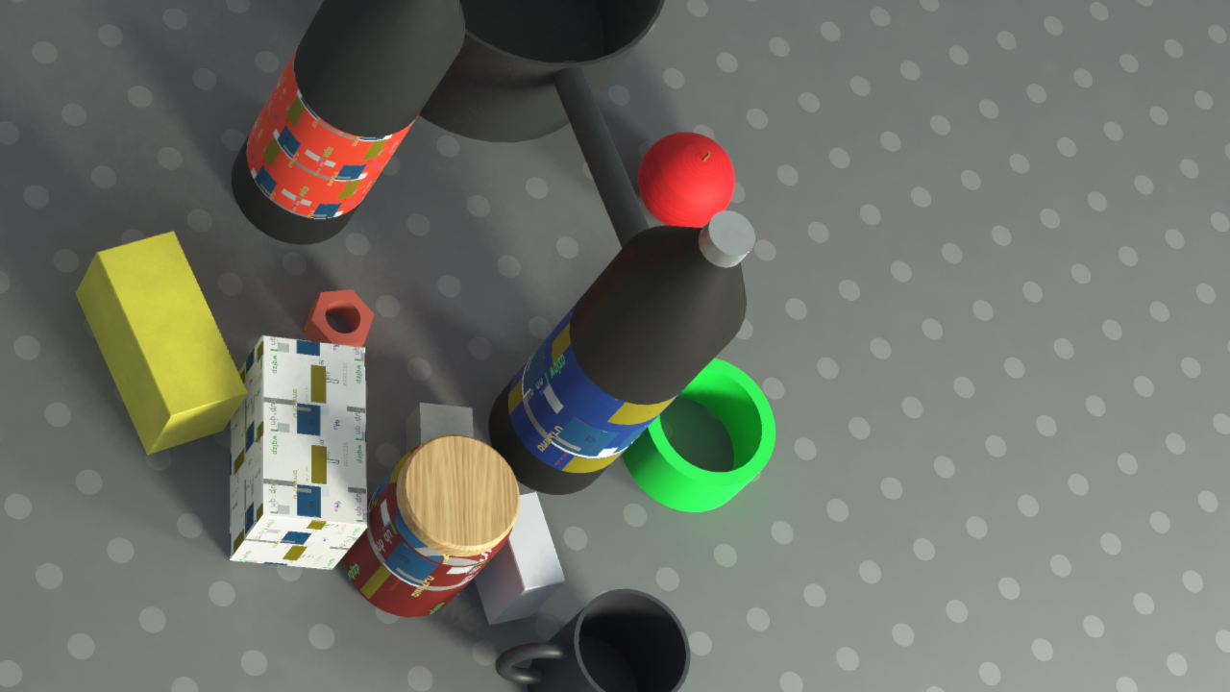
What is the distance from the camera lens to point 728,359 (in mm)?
2088

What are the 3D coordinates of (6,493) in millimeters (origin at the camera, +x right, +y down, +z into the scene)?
(-380, 92, 1846)

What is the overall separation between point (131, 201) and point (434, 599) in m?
0.34

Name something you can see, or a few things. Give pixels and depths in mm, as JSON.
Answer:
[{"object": "jar", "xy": [433, 525], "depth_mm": 1809}, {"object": "box", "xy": [299, 454], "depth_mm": 1844}]

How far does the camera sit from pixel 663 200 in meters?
2.07

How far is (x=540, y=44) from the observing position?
213.5 centimetres

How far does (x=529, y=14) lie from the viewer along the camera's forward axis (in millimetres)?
2143

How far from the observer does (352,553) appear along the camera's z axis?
1.89 m

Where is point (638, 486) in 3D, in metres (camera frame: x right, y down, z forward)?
(0.016, 0.096, 2.017)

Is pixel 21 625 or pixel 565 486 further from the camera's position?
pixel 565 486

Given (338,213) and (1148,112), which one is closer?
(338,213)

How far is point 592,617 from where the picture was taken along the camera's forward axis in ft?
6.29

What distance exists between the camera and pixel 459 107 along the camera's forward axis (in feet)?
6.73

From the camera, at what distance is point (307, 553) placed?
1.88 metres

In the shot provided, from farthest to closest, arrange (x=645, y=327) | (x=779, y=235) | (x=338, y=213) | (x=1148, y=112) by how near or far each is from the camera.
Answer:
1. (x=1148, y=112)
2. (x=779, y=235)
3. (x=338, y=213)
4. (x=645, y=327)

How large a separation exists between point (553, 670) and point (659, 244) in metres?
0.29

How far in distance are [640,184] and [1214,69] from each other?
557 millimetres

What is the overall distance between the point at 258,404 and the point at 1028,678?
590 millimetres
